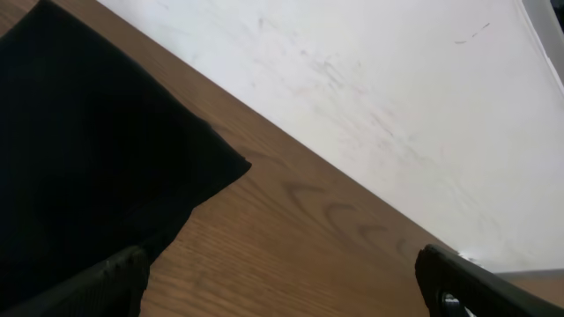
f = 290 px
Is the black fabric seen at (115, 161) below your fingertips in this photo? no
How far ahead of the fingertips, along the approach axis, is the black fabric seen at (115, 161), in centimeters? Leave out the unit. 14.5
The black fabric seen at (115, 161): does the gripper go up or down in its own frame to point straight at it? down
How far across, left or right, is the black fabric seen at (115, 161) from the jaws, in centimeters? left by 14.4
